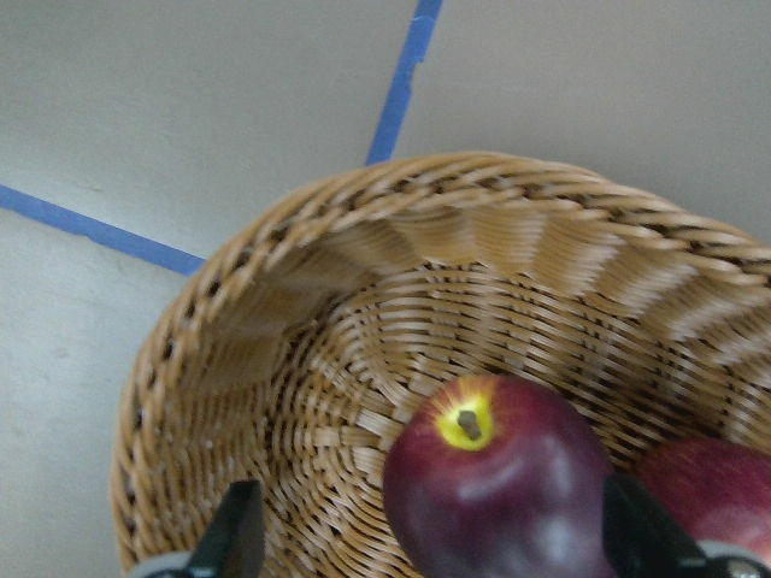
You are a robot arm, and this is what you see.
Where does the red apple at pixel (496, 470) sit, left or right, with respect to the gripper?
right
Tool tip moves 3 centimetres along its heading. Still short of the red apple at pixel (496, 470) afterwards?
nope
